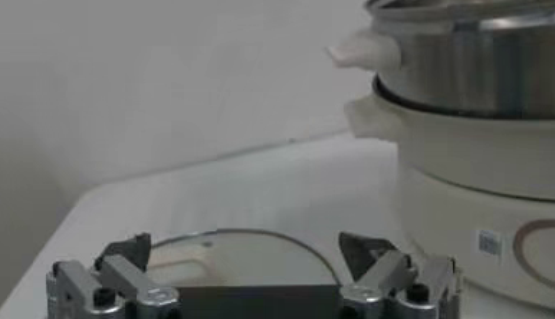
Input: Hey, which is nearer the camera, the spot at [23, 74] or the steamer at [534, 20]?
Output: steamer at [534, 20]
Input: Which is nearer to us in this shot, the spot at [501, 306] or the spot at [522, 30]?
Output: spot at [522, 30]
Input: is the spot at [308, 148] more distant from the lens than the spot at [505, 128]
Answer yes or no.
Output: Yes
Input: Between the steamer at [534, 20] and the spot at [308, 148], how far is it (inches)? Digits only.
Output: 18.3
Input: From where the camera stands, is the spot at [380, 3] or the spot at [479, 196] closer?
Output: spot at [479, 196]
